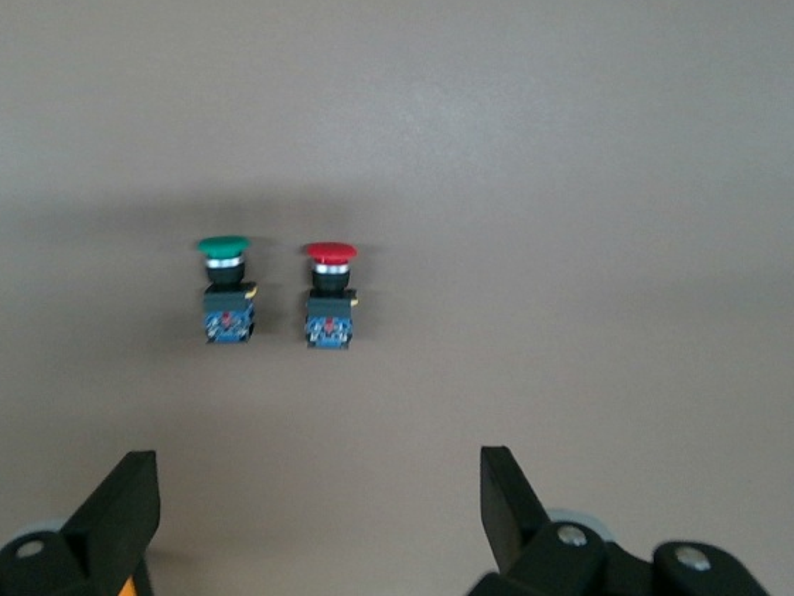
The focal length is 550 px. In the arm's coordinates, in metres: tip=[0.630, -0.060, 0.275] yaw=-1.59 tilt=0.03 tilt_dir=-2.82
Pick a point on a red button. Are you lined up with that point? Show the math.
Red button: at (331, 290)
Spot straight below the gripper: (334, 288)
Gap right in the image ≈ -0.002 m
Gap up in the image ≈ -0.003 m
Image right, in the arm's axes = (cos(yaw), sin(yaw)) = (cos(-1.59), sin(-1.59)) = (-0.019, -1.000)
Image up, in the arm's axes = (-sin(yaw), cos(yaw)) = (1.000, -0.019)
Move = gap right × image right + gap up × image up = -0.002 × (-0.019, -1.000) + (-0.003) × (1.000, -0.019) = (-0.003, 0.002) m
Goal = tip + move = (0.630, -0.060) + (-0.003, 0.002) = (0.627, -0.058) m
Length of the move = √((-0.003)² + 0.002²) = 0.004 m
Lined up (within 0.02 m)? 0.004 < 0.02, so yes
